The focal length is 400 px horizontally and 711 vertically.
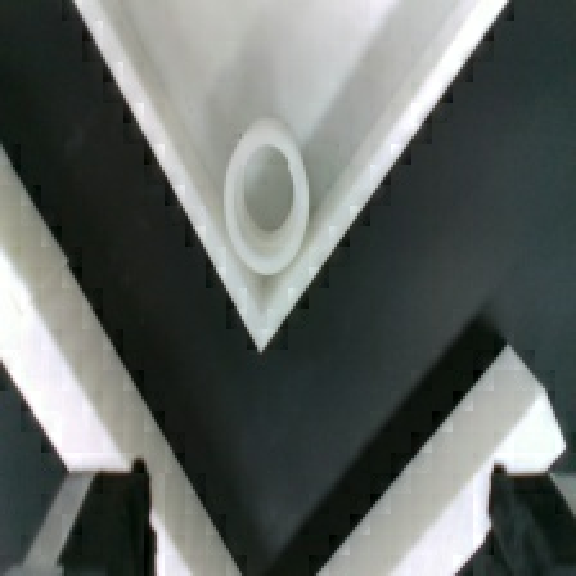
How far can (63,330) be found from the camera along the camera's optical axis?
17.0cm

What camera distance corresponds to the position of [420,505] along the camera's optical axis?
18.8cm

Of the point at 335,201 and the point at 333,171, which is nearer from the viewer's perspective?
the point at 335,201

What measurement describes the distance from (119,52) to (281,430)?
0.393 feet

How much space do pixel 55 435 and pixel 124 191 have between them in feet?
0.211

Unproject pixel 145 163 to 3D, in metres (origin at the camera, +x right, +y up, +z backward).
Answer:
(-0.064, 0.030, -0.178)

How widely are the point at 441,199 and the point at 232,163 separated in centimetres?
9.8

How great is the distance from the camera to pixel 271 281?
0.535ft

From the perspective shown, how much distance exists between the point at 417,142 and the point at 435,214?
0.84 inches

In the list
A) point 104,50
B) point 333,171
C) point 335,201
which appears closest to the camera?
point 104,50

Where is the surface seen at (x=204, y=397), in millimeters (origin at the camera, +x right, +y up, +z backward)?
(-43, -31, -198)

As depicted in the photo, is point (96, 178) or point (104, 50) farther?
point (96, 178)

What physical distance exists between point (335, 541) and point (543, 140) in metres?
0.148

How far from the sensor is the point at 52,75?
170 mm

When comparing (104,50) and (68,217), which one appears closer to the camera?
(104,50)

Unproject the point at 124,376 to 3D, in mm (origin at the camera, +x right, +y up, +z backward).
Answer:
(-78, -24, -189)

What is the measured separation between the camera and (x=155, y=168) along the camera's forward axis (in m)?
0.178

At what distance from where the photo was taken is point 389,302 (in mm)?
194

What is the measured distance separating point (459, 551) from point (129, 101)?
0.569 feet

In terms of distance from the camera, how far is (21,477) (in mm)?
203

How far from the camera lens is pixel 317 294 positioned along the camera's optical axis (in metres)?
0.192

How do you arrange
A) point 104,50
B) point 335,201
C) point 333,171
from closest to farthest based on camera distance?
point 104,50, point 335,201, point 333,171

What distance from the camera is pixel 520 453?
177 mm
